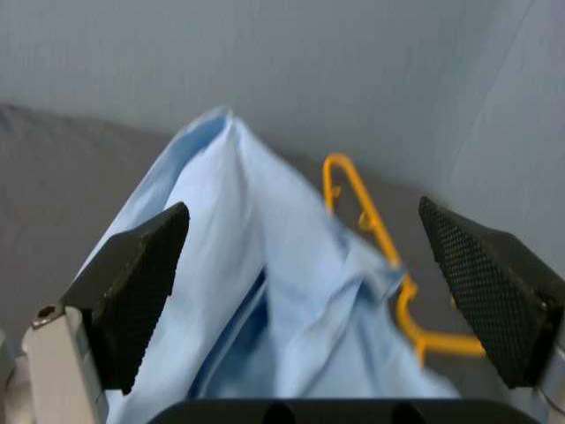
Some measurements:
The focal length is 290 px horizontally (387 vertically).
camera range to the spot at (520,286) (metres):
0.075
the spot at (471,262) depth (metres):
0.092
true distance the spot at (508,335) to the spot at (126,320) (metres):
0.107
